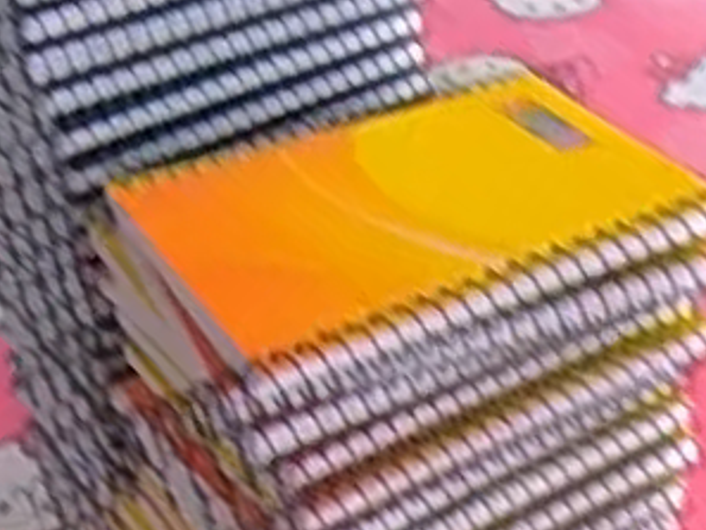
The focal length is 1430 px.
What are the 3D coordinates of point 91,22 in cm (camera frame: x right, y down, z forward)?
(-7.1, -6.6, 38.4)

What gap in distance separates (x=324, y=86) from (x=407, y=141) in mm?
68

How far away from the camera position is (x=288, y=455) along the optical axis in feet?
1.08

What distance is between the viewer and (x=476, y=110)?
394mm

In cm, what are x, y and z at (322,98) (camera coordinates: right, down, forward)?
(-1.0, -5.2, 44.7)

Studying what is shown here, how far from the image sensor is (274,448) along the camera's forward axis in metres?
0.33

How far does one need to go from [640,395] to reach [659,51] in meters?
0.65

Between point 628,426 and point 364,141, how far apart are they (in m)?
0.10

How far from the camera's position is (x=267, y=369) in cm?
31.0

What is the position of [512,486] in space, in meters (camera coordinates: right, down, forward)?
(0.040, 0.056, 0.374)

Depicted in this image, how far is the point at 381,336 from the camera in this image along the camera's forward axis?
32.1cm

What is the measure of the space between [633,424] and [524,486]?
38mm

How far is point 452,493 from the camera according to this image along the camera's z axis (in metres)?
0.36

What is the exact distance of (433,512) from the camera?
36.0 cm

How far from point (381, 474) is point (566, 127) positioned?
11.6cm

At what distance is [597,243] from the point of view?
347 millimetres

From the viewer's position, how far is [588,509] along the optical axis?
39.3cm
